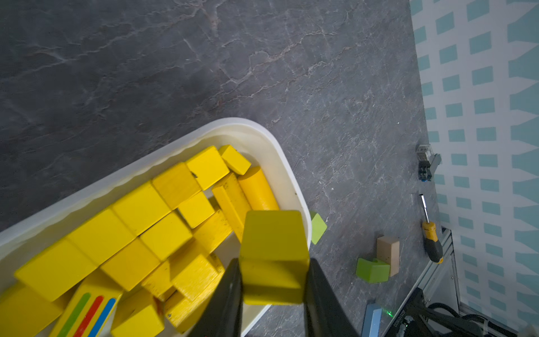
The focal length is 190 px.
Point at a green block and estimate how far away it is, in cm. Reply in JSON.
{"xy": [373, 271], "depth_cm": 32.5}
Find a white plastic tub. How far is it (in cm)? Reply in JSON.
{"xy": [72, 208], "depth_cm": 11.0}
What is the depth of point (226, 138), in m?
0.18
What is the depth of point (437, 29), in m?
0.42
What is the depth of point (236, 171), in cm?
20.1
